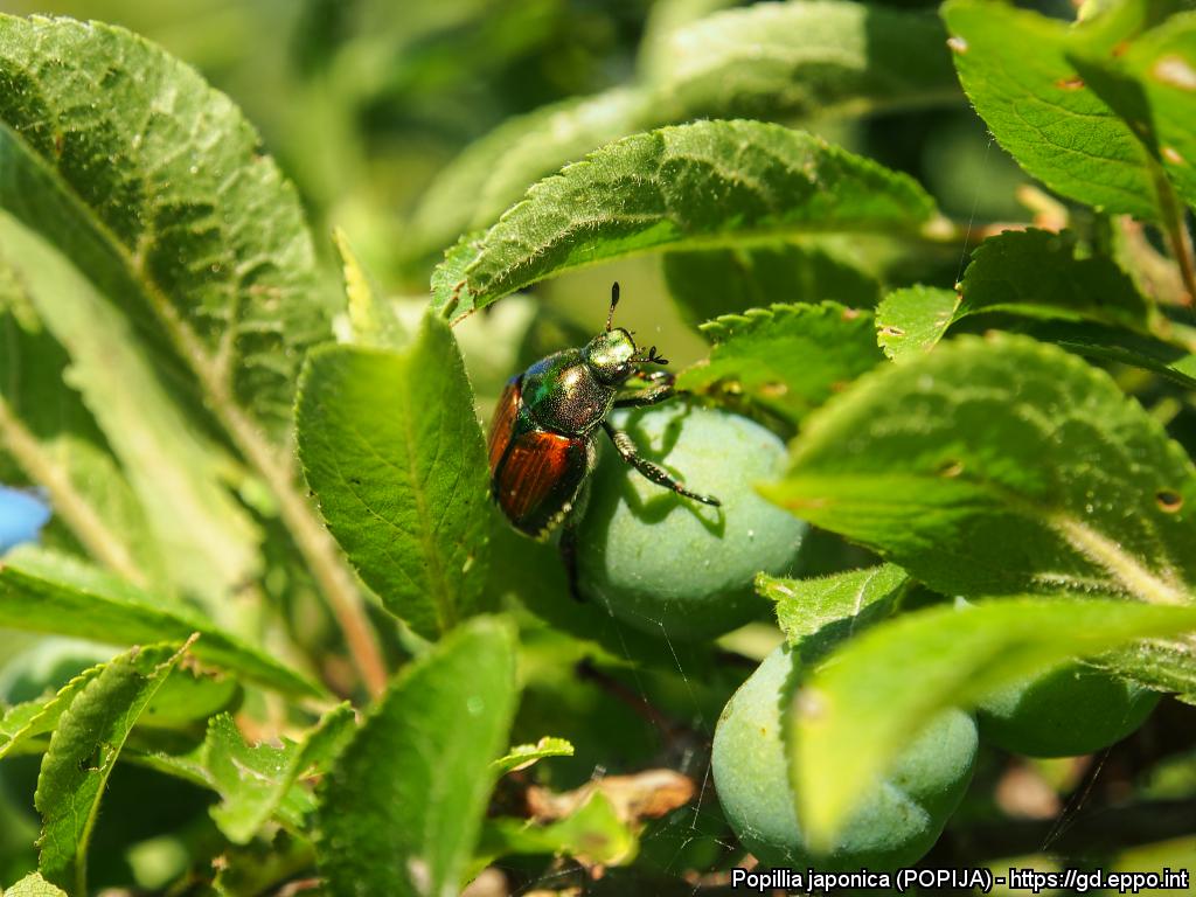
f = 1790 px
Q1. How much jaw opening does the unripe green plum at (880, 813) require?
A1. 1.1 cm

Q2. For this image, determine the depth of the unripe green plum at (880, 813).
A2. 8.0 cm

